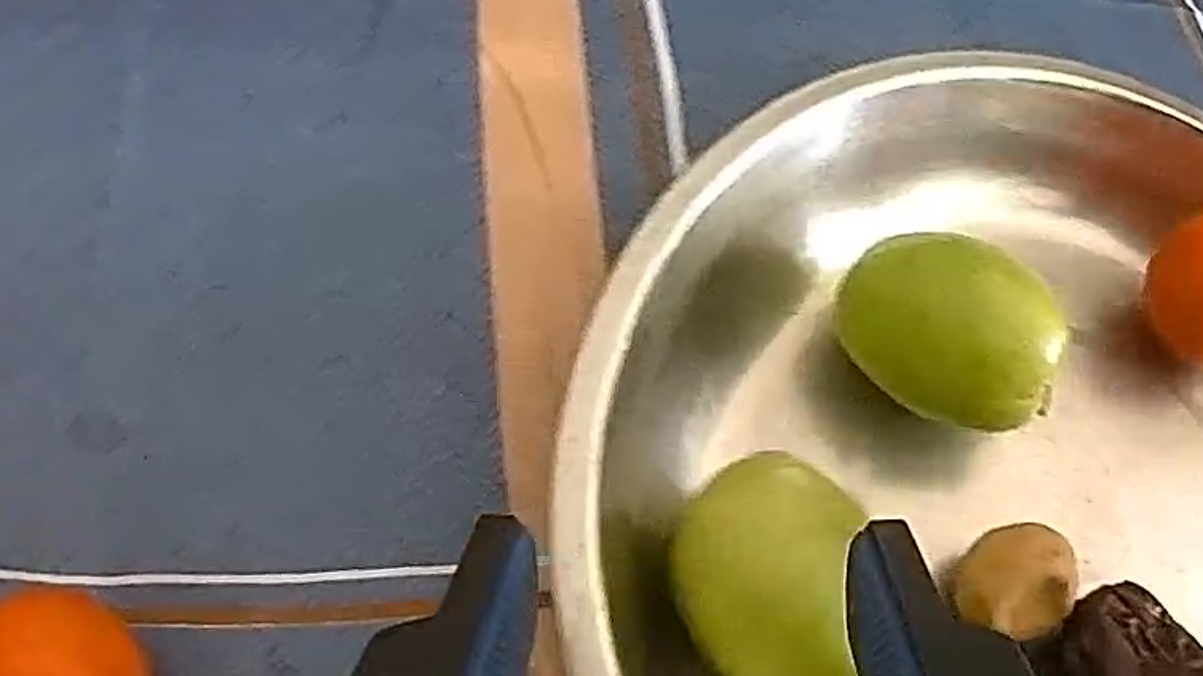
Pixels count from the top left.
Measure the straight-line distance from the green fruit located at <944, 322> to the round steel bowl located at <713, 358>. (in mm)
Answer: 48
check: width of the green fruit located at <944, 322> < 22 mm? (Y/N)
Answer: N
What depth would a depth sensor at the camera report for the green fruit located at <944, 322>, in mm?
Answer: 192
